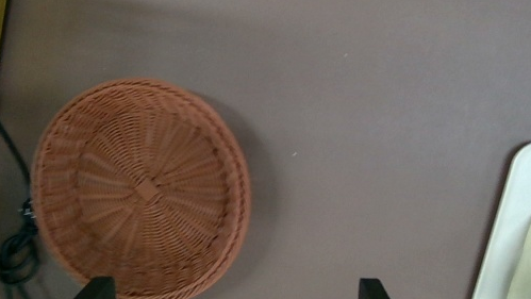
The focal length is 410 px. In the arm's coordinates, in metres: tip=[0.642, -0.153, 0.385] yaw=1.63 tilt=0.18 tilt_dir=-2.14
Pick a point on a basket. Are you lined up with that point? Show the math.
Basket: at (140, 190)
Where the gripper would land: (302, 173)
Gap right in the image ≈ -0.217 m
Gap up in the image ≈ -0.021 m
Image right, in the arm's axes = (cos(yaw), sin(yaw)) = (cos(1.63), sin(1.63)) = (-0.059, 0.998)
Image up, in the arm's axes = (-sin(yaw), cos(yaw)) = (-0.998, -0.059)
Move = gap right · image right + gap up · image up = -0.217 · (-0.059, 0.998) + (-0.021) · (-0.998, -0.059) = (0.034, -0.215) m
Goal = tip + move = (0.642, -0.153) + (0.034, -0.215) = (0.676, -0.368) m
Distance to move = √(0.034² + (-0.215)²) = 0.218 m
Lined up (within 0.02 m)? 0.218 ≥ 0.02, so no
